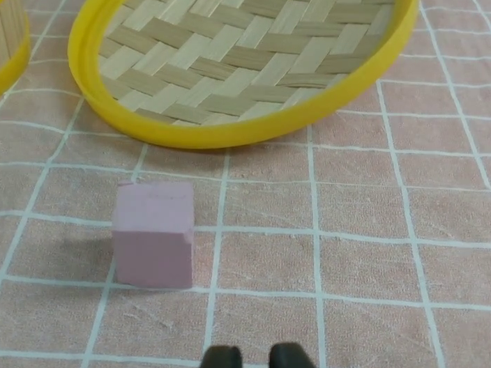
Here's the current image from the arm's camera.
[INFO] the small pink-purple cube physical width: 3.4 centimeters
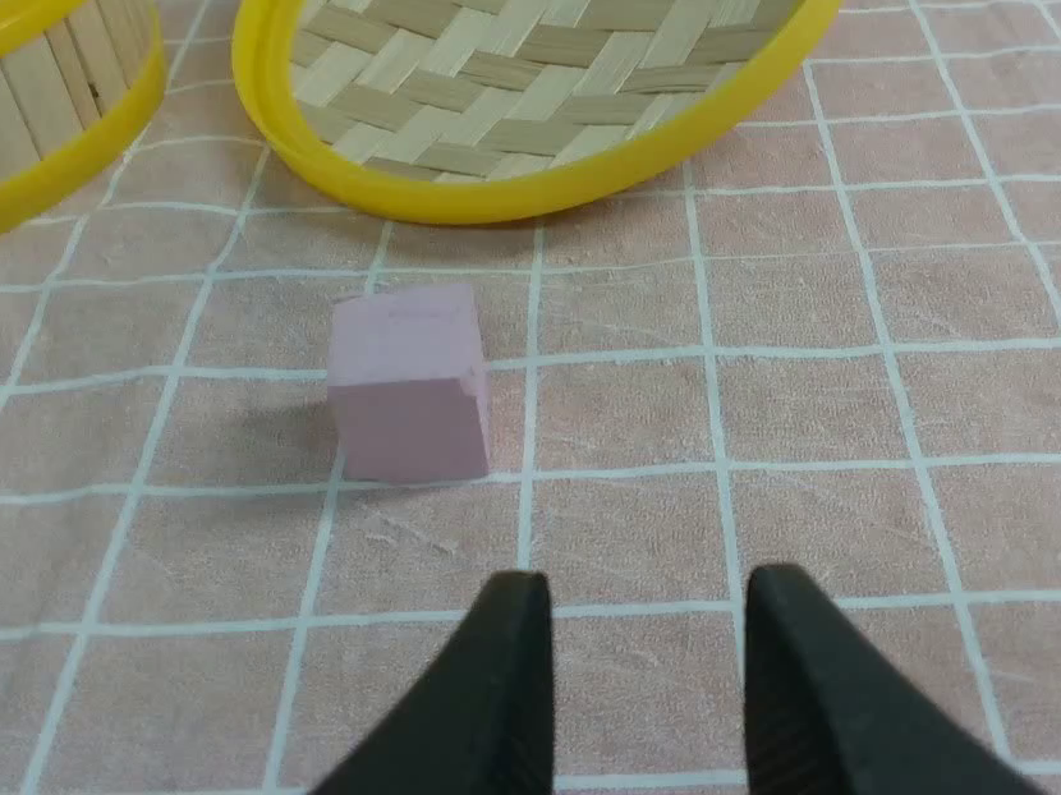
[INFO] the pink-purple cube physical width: 3.7 centimeters
